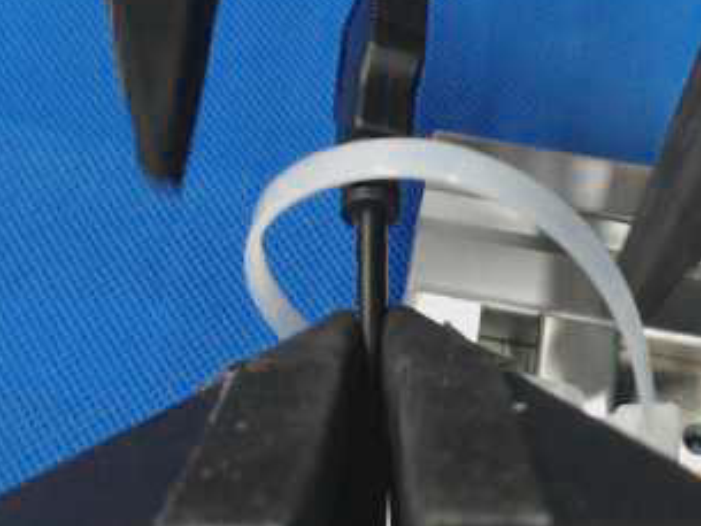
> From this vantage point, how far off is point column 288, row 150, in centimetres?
24.3
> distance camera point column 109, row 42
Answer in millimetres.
253
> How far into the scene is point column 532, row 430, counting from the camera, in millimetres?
110
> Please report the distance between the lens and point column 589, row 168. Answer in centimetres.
20.9
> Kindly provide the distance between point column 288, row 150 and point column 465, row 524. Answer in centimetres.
15.4
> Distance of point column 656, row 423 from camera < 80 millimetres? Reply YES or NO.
NO
